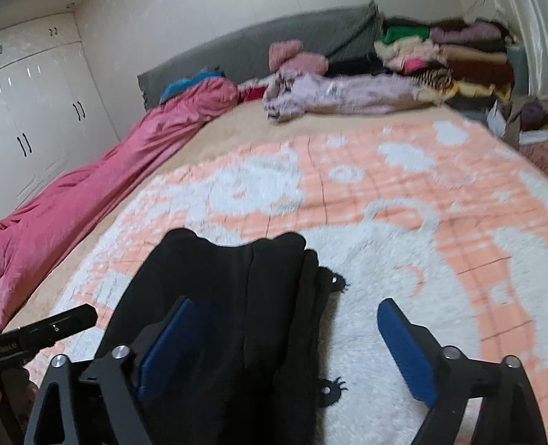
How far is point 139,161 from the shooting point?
81.1 cm

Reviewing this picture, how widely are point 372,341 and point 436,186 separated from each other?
0.25 m

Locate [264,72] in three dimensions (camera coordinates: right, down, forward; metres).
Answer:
(-0.085, -1.167, 1.671)

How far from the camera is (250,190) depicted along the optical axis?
439 millimetres

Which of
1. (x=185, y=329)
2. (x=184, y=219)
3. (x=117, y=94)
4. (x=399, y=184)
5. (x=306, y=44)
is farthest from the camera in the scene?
(x=117, y=94)

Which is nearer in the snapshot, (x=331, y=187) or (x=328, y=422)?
(x=328, y=422)

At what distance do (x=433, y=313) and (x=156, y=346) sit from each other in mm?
203

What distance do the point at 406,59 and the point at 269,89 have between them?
2.936ft

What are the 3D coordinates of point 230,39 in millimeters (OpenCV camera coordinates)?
(-374, -1510, 1607)

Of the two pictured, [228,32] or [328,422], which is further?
[228,32]

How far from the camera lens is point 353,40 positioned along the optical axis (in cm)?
142.5

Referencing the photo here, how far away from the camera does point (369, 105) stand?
65.4 cm

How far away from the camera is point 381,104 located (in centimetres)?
63.7

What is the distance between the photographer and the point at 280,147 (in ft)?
1.88

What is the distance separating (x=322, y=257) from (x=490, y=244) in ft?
0.66

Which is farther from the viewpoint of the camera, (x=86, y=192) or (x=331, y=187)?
(x=86, y=192)

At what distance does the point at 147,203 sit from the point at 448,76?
63.42 inches

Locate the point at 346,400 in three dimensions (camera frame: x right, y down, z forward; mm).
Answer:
(51, 128, 139)

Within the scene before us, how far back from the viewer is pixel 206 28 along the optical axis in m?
1.65

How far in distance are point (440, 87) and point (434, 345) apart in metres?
1.55

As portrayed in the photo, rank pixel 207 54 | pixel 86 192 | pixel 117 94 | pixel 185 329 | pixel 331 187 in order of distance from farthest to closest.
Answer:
pixel 117 94, pixel 207 54, pixel 86 192, pixel 331 187, pixel 185 329

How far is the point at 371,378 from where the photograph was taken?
145 mm

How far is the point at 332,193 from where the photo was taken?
360 millimetres
